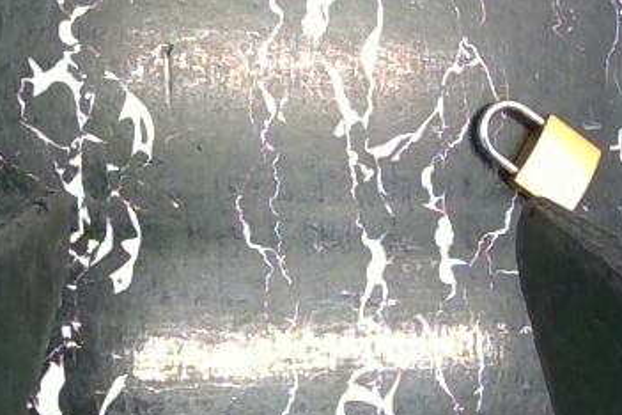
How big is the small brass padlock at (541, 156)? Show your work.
Actual size ≈ 5.7 cm
Edge pixels: (477, 124), (589, 180)
Size in pixels = √((589 − 477)² + (180 − 124)²) = 125 px
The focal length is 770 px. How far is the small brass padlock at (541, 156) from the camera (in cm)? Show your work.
Distance from the camera = focal length × actual size / size in pixels = 770 × 5.7 / 125 = 35.1 cm
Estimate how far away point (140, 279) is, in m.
0.302
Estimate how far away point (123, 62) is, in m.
0.308
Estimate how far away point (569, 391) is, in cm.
12.2
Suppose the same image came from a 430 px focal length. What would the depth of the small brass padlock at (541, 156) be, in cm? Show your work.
Distance from the camera = focal length × actual size / size in pixels = 430 × 5.7 / 125 = 19.6 cm
